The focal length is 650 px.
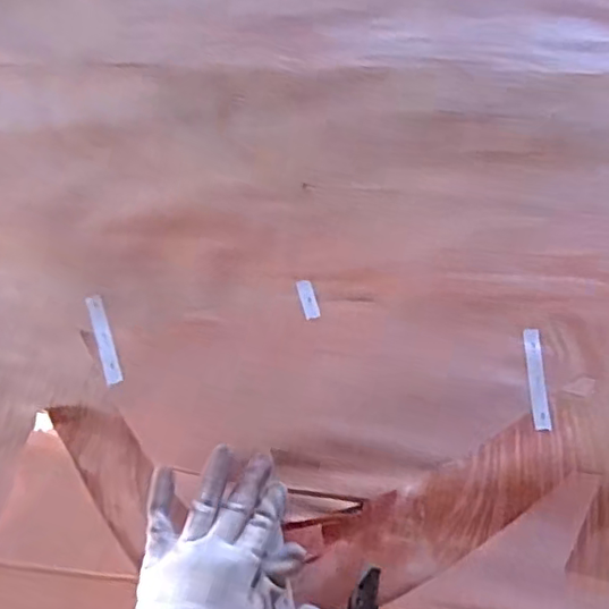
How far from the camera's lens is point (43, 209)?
0.660m

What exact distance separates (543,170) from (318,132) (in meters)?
0.237

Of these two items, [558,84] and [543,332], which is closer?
[543,332]

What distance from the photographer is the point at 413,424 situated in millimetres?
533

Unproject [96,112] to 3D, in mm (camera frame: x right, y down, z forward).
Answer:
(-234, -216, 731)

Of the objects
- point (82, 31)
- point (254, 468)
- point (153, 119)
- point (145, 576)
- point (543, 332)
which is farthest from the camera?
point (82, 31)

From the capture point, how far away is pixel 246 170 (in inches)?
26.70

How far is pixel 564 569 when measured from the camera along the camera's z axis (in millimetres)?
479

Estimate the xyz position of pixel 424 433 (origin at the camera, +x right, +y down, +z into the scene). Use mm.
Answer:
(98, 105, 529)

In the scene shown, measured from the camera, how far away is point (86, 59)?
76.7 cm

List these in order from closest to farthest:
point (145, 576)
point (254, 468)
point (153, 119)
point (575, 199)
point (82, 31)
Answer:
1. point (145, 576)
2. point (254, 468)
3. point (575, 199)
4. point (153, 119)
5. point (82, 31)

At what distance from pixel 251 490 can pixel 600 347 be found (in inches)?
12.81

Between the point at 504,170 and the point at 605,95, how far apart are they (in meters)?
0.175

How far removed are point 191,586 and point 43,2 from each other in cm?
74.0

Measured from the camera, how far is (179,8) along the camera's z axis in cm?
81.0

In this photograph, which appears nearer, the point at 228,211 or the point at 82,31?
the point at 228,211

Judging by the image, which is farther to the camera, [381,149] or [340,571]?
[381,149]

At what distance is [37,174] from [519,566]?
1.931ft

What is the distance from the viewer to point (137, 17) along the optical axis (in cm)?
80.7

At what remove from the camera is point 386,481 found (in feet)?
1.674

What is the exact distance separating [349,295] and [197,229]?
168mm

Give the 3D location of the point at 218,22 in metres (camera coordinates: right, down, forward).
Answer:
(-0.106, -0.346, 0.793)

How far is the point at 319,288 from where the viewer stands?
1.987ft
